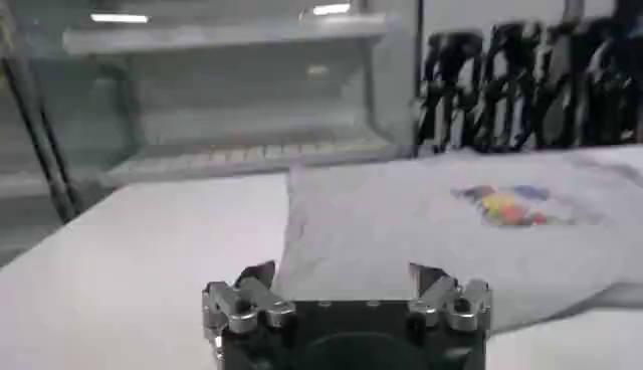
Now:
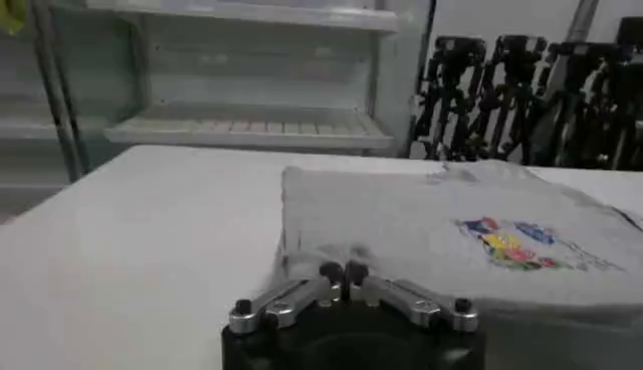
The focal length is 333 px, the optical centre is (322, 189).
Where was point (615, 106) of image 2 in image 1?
[628, 80]
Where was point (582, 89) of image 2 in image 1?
[589, 69]
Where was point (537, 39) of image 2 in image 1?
[533, 24]
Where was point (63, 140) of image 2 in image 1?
[56, 192]
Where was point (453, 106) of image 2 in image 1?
[456, 103]
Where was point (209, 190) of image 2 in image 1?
[203, 226]
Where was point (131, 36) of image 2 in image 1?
[119, 80]
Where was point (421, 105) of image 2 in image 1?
[422, 107]
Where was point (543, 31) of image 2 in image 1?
[535, 17]
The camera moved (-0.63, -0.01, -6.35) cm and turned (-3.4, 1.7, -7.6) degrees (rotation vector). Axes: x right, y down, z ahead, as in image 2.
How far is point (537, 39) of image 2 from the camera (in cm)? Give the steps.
Same point in image 1: (533, 24)
Lens distortion: small
Corrected for the turn = (533, 24) rotated by (3.4, -1.7, 7.6) degrees = (547, 32)
Parallax in x = 547 - 537 = 10 px
Pixels from centre = 547 - 322 = 225 px
Depth = (focal length * move right - pixels from centre * move ahead) / parallax = (333 * (-0.63) - 225 * (-6.35)) / 10 = (-209.79 - (-1428.75)) / 10 = 1218.96 / 10 = 121.9 cm
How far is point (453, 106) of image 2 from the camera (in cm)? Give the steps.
Same point in image 1: (456, 103)
Lens distortion: small
Corrected for the turn = (456, 103) rotated by (3.4, -1.7, 7.6) degrees = (458, 101)
Parallax in x = 458 - 453 = 5 px, too small to triangulate
Depth ≈ 120.3 cm
